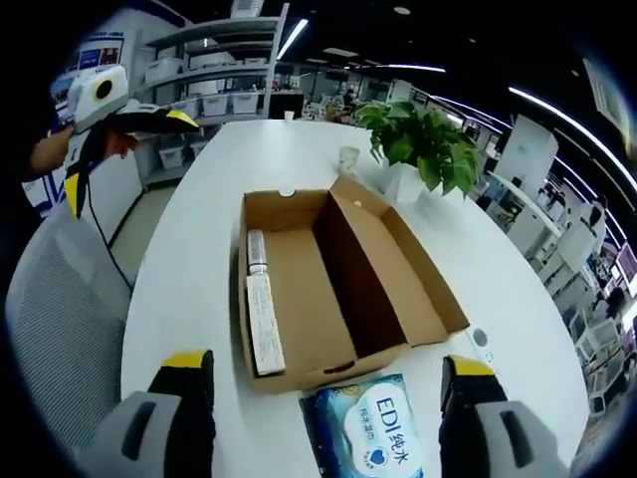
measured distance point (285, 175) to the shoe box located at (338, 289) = 0.415 m
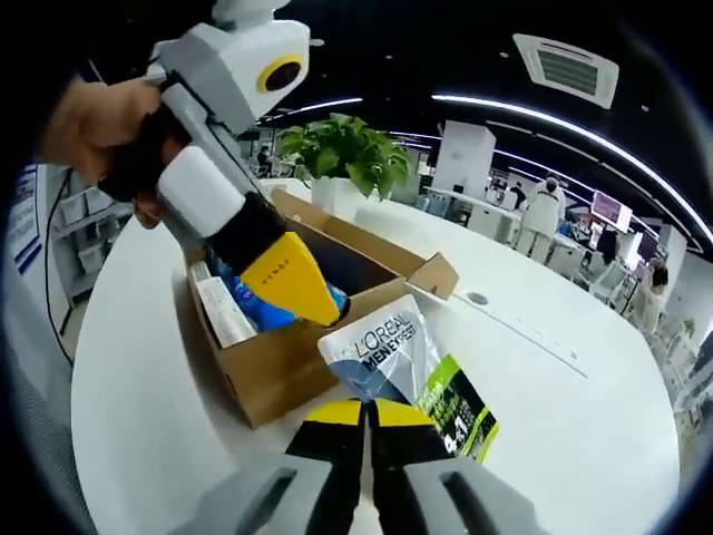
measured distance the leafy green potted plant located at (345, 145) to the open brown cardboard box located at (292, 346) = 0.547 m
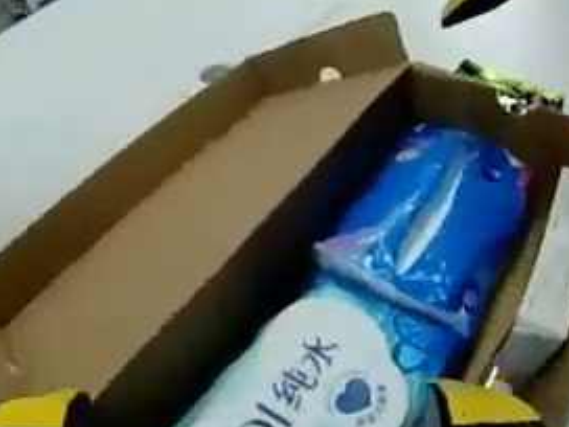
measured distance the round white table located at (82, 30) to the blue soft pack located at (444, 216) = 0.631 m
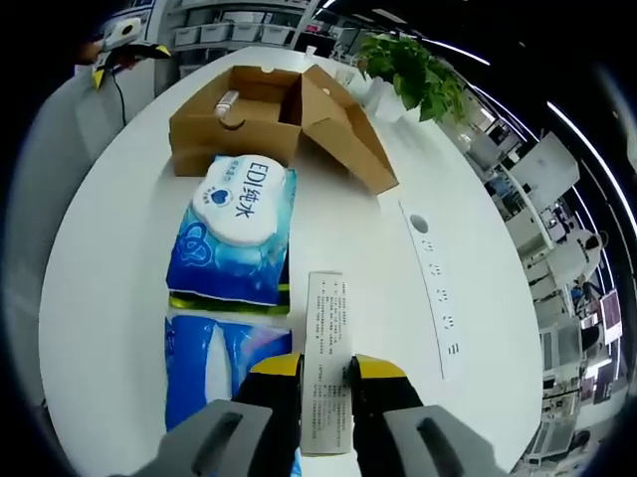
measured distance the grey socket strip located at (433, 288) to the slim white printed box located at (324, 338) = 0.227 m
